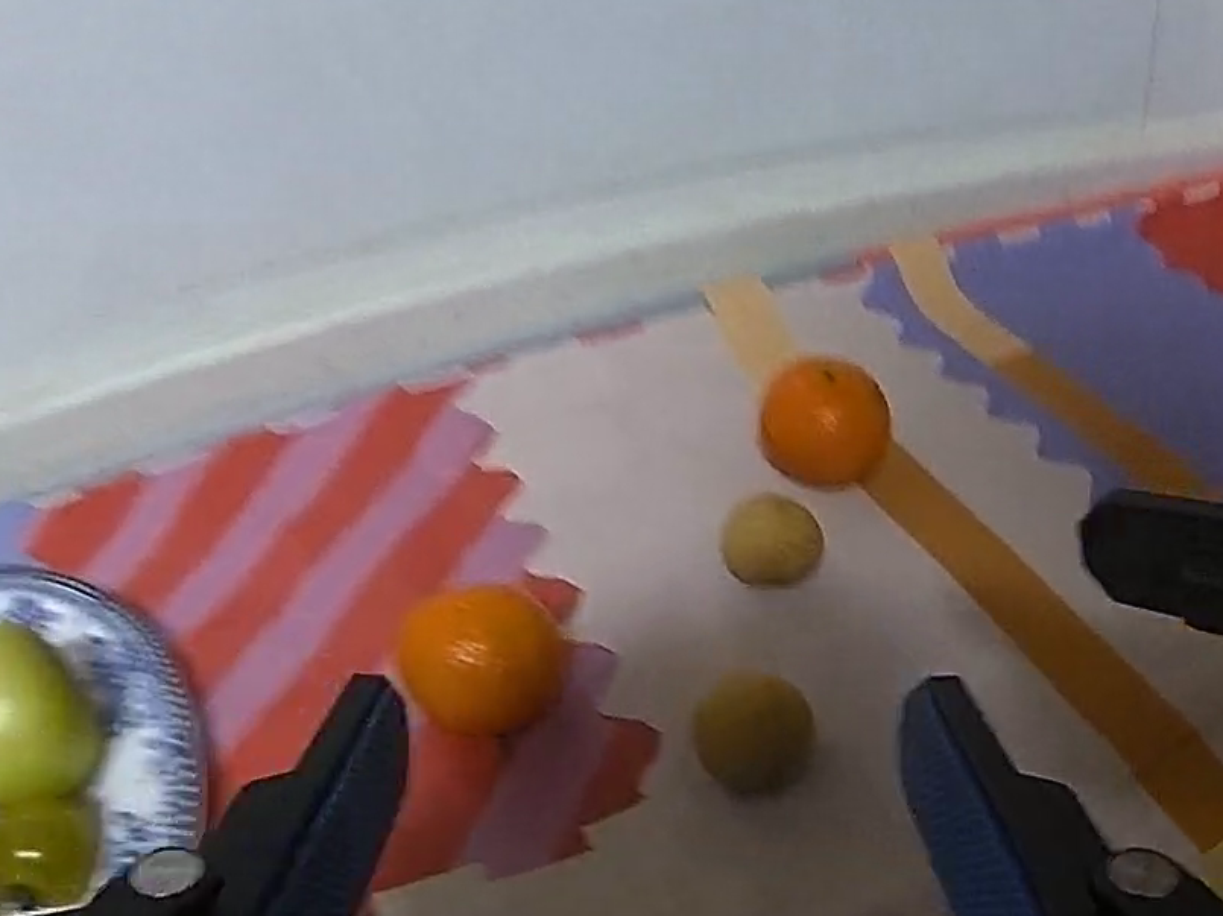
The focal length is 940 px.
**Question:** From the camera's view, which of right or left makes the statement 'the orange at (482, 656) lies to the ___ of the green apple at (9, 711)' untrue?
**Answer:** Left.

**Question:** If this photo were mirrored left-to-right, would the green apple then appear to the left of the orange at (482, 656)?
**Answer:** No.

